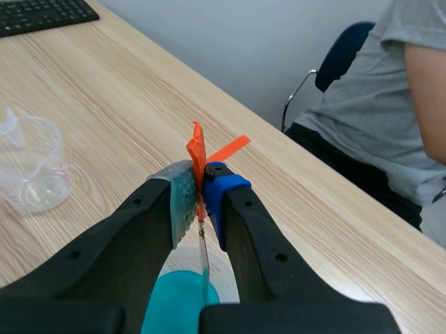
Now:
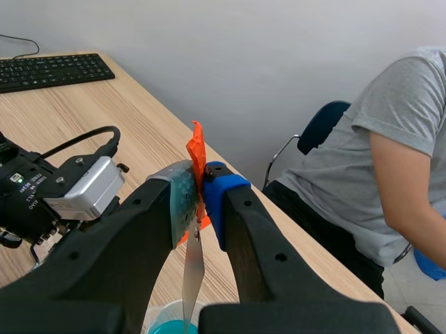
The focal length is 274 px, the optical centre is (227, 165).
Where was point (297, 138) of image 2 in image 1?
[314, 73]
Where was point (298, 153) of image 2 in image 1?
[316, 91]
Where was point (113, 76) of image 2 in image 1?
[97, 17]
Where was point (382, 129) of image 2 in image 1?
[423, 36]
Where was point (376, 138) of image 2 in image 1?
[414, 52]
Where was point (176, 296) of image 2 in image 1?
[183, 246]
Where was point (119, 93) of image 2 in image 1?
[106, 35]
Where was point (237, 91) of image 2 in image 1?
[242, 25]
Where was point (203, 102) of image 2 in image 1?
[204, 43]
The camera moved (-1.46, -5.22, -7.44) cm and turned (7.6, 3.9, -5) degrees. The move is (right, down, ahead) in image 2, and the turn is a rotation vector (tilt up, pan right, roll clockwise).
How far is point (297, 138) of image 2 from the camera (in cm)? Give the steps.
Same point in image 1: (314, 73)
Lens distortion: small
Without the rotation = (314, 73) rotated by (-7.6, -3.9, 5) degrees = (297, 120)
Shift in y = 120 - 138 = -18 px
Pixels from centre = 120 - 165 = -45 px
Depth = (focal length × move down - pixels from centre × move ahead) / shift = (274 × (-5.22) - (-45) × (-7.44)) / (-18) = (-1430.28 - 334.8) / (-18) = -1765.08 / (-18) = 98.1 cm
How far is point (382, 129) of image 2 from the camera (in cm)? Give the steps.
Same point in image 1: (423, 36)
Lens distortion: small
Without the rotation = (423, 36) rotated by (-7.6, -3.9, 5) degrees = (396, 97)
Shift in y = 97 - 129 = -32 px
Pixels from centre = 97 - 165 = -68 px
Depth = (focal length × move down - pixels from centre × move ahead) / shift = (274 × (-5.22) - (-68) × (-7.44)) / (-32) = (-1430.28 - 505.92) / (-32) = -1936.2 / (-32) = 60.5 cm
